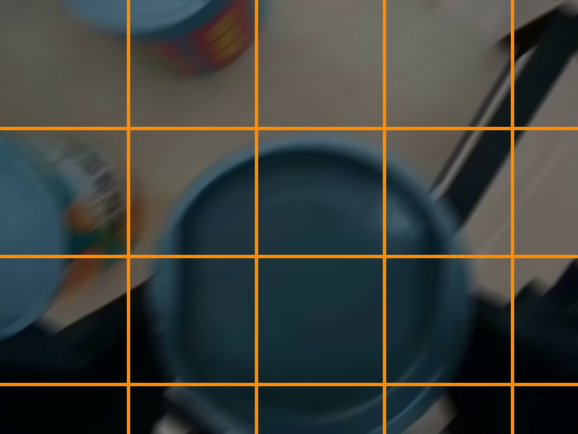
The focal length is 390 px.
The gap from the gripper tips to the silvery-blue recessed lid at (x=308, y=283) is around 2.6 centimeters.
